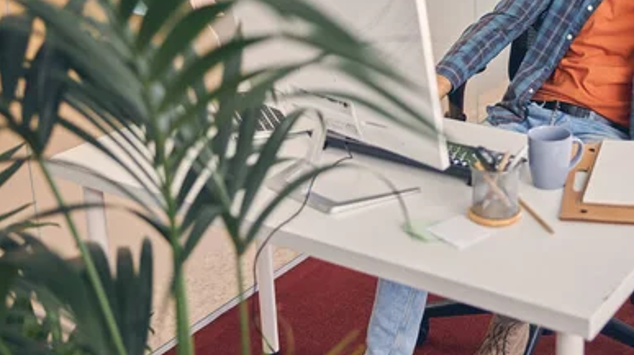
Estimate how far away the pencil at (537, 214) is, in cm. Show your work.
Opposite edges: (518, 198), (554, 233)
True span across the view ~ 8.5 cm
Apparent span = sqrt((554 - 518)**2 + (233 - 198)**2) = 50 px
Focal length ~ 1040 px
Distance = focal length * true span / apparent span = 1040 * 8.5 / 50 = 176.8 cm
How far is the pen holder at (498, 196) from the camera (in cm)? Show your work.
Opposite edges: (495, 171), (495, 226)
True span across the view ~ 9.4 cm
Apparent span = 226 - 171 = 55 px
Distance = focal length * true span / apparent span = 1040 * 9.4 / 55 = 177.7 cm
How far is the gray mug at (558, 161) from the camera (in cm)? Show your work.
Opposite edges: (555, 124), (555, 190)
True span across the view ~ 11.7 cm
Apparent span = 190 - 124 = 66 px
Distance = focal length * true span / apparent span = 1040 * 11.7 / 66 = 184.4 cm
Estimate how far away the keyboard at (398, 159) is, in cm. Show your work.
Opposite edges: (326, 139), (471, 176)
True span across the view ~ 28.9 cm
Apparent span = sqrt((471 - 326)**2 + (176 - 139)**2) = 150 px
Distance = focal length * true span / apparent span = 1040 * 28.9 / 150 = 200.4 cm
